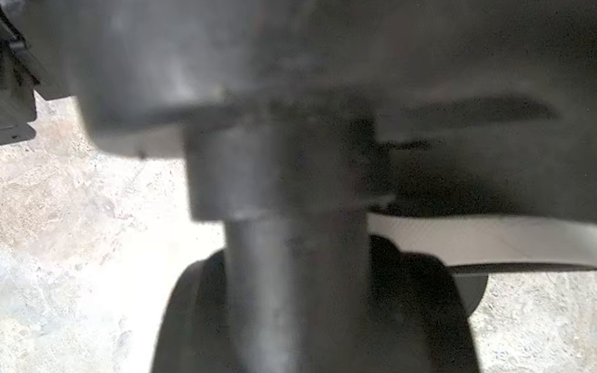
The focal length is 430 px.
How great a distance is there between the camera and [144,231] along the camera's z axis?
272 mm

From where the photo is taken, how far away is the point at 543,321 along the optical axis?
231 mm

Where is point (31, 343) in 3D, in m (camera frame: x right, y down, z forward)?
(-0.173, 0.094, 0.291)

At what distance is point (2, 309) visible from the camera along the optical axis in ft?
0.966

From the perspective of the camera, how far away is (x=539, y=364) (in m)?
0.232

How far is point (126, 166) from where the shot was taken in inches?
10.75

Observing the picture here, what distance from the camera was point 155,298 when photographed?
27.3cm

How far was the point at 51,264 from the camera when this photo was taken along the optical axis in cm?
28.6

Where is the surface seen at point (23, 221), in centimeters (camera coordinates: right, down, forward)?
(-18.0, 2.1, 28.9)

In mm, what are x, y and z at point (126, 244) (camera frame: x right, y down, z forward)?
(-107, 33, 275)

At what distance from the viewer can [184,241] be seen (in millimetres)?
267

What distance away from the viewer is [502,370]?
0.236 metres
